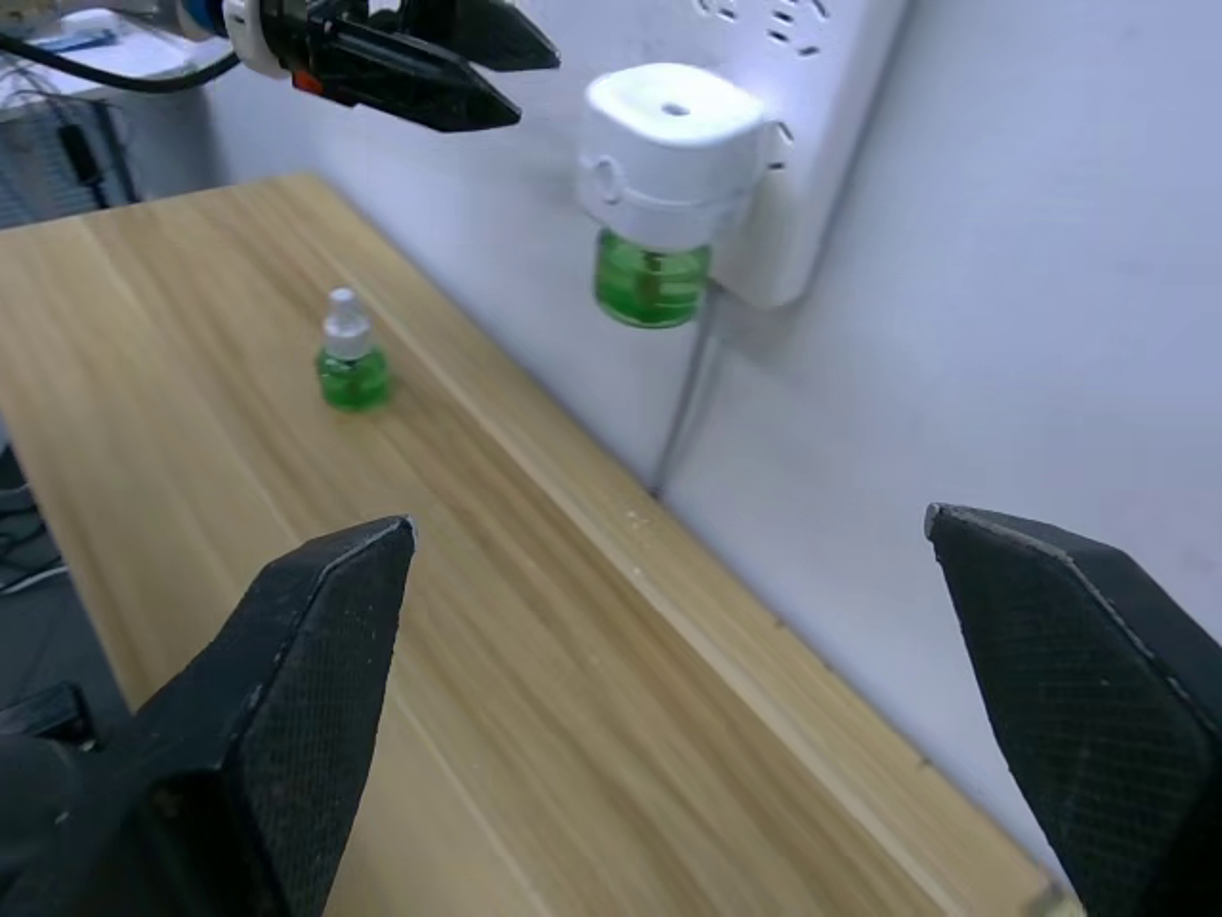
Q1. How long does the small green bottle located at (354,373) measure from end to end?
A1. about 3 inches

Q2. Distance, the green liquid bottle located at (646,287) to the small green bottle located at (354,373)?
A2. about 10 inches

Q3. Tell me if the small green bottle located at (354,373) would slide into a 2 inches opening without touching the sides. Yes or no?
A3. yes

